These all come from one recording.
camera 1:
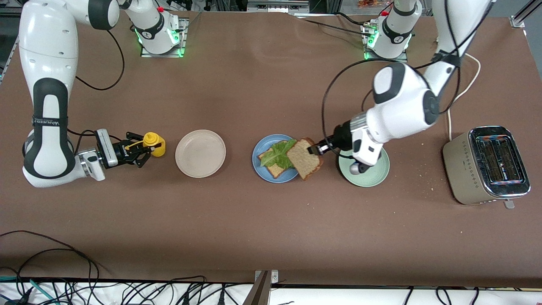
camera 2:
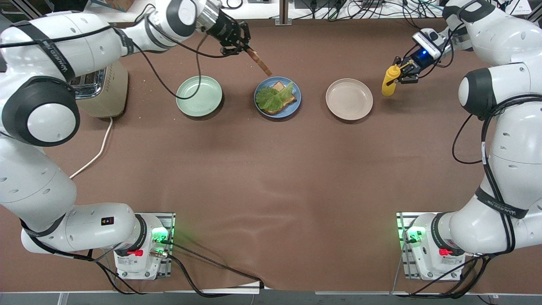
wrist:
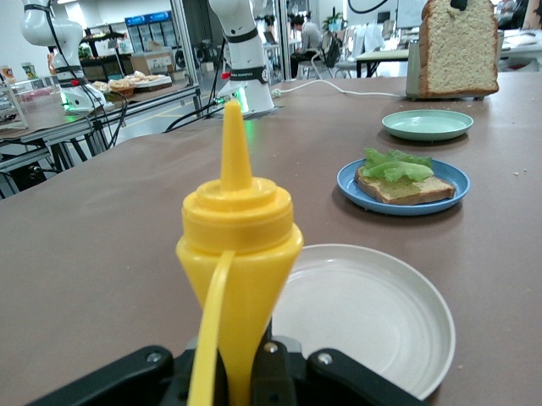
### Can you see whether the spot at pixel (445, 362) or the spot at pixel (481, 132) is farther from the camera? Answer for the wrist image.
The spot at pixel (481, 132).

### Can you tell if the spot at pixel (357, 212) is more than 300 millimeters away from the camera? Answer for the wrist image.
Yes.

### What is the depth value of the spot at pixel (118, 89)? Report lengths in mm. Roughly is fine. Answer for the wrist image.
1731 millimeters.

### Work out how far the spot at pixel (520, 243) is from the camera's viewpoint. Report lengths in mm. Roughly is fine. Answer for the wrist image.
391 millimeters.

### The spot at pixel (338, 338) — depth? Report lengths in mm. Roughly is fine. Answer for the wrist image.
295 millimeters.

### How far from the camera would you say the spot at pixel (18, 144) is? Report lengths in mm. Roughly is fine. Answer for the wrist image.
1260 millimeters.

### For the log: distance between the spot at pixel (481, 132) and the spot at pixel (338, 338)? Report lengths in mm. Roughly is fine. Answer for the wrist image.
680 millimeters.

